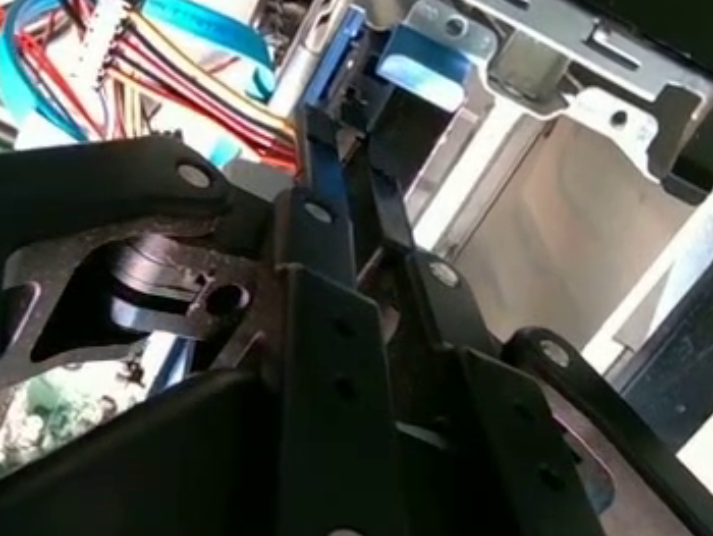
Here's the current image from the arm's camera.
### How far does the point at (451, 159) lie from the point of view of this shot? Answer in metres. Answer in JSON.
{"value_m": 0.322}

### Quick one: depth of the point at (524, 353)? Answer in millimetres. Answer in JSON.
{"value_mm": 124}

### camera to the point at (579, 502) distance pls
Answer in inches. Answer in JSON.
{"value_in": 3.5}

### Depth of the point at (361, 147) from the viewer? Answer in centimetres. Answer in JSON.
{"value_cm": 15.9}

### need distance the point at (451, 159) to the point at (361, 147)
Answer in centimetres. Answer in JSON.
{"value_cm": 16.8}

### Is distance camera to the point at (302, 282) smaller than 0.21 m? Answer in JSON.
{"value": true}

